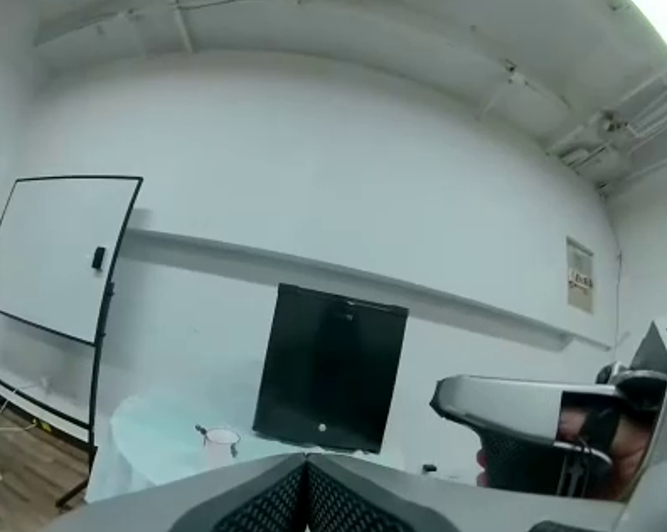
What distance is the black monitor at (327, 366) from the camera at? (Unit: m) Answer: Maybe 0.678 m.
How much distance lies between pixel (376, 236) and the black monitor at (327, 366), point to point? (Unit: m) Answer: Straight line: 0.853 m.
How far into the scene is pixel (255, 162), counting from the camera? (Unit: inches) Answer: Around 54.2 in.
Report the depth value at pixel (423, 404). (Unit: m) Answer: Approximately 1.310 m.
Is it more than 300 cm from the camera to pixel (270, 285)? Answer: nope
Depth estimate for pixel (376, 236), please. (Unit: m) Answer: Roughly 1.369 m.
